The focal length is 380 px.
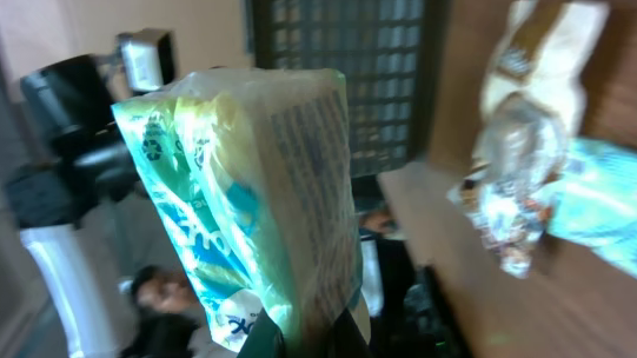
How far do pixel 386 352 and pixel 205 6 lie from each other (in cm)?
102.2

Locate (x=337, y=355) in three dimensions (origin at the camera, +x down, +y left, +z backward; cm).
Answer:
(3.2, -0.3, -6.8)

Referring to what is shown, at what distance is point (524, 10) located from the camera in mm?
358

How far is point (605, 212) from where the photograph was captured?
9.67 inches

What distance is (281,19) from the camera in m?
0.487

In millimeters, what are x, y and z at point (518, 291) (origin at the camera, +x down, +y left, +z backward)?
(115, -205, -387)

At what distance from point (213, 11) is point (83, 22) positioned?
37.4 centimetres

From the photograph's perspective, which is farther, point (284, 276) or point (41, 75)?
point (41, 75)

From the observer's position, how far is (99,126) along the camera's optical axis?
0.356 meters

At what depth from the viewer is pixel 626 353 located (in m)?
0.260

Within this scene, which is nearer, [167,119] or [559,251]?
[167,119]

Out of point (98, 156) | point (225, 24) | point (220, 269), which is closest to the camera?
point (220, 269)

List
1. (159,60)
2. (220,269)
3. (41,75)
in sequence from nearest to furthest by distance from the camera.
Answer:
(220,269) < (159,60) < (41,75)

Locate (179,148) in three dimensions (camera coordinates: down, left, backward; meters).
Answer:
(-0.006, 0.029, -0.078)

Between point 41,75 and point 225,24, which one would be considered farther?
point 225,24

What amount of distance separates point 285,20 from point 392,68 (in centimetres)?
16.6

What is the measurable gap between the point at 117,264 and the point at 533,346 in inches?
17.84

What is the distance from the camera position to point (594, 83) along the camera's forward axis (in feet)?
0.924

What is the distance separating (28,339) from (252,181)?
415.8cm

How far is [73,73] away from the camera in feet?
1.102

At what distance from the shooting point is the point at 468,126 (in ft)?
1.594

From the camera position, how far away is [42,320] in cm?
332.3

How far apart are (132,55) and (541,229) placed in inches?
14.08
